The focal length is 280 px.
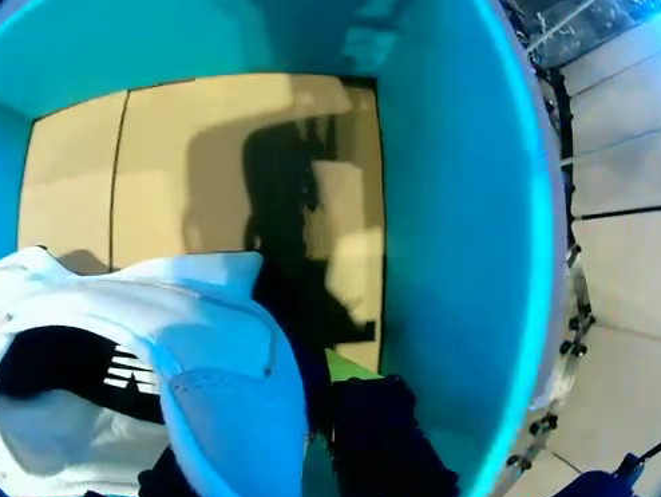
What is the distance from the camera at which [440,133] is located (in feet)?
0.39

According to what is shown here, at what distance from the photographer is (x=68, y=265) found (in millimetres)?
163

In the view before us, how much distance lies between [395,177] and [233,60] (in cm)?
14.7

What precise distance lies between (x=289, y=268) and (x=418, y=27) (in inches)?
6.85

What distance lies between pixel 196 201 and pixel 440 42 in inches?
7.19

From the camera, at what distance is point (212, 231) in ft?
0.61

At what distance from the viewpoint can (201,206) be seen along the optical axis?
0.603 feet

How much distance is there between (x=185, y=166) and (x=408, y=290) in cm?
17.5

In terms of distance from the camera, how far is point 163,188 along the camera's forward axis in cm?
17.9

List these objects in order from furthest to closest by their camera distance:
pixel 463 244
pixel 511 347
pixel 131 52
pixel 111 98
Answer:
pixel 111 98 > pixel 131 52 > pixel 463 244 > pixel 511 347

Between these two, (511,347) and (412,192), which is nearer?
(511,347)

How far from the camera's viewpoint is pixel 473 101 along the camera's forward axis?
0.09 m

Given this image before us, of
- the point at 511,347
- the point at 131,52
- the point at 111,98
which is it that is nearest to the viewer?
the point at 511,347

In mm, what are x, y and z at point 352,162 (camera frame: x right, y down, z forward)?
(17, -62, 200)

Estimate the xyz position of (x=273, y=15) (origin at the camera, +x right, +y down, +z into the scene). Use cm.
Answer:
(-3.0, -14.1, 12.6)

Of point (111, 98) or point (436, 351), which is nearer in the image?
point (436, 351)

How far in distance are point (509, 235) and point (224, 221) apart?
170 millimetres

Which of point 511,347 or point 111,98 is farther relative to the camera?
point 111,98

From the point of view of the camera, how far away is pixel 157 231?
0.585 ft

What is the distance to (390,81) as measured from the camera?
17.2 cm

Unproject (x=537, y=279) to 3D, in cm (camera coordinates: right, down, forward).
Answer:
(6.3, 0.9, 6.8)

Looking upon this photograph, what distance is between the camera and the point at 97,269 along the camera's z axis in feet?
0.55

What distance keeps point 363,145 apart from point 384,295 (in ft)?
0.36
